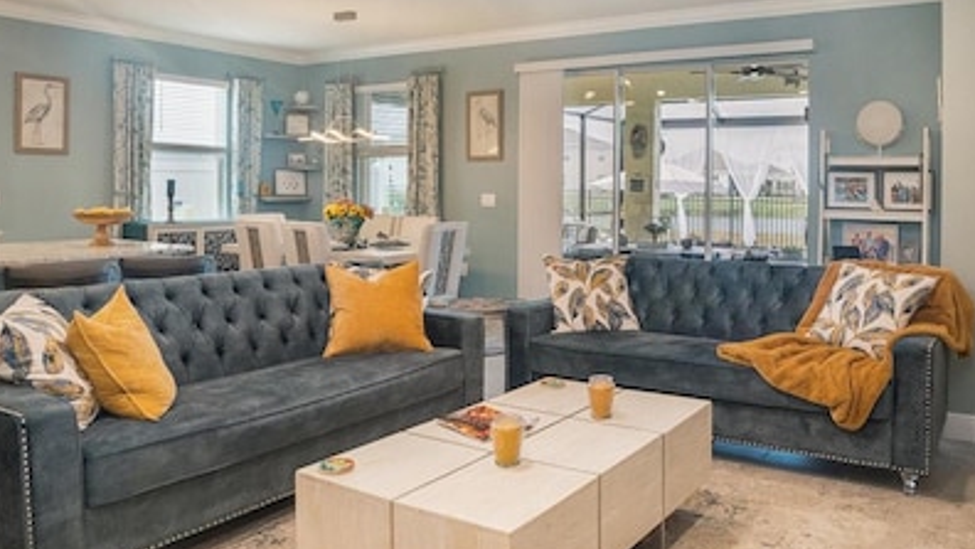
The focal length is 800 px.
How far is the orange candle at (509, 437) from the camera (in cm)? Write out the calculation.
Edge pixels: (509, 415), (502, 467)
Real span ≈ 15.4 cm
Span in pixels = √((509 - 502)² + (467 - 415)²) = 52 px
Depth = focal length × real span / span in pixels = 800 × 15.4 / 52 = 236.9 cm
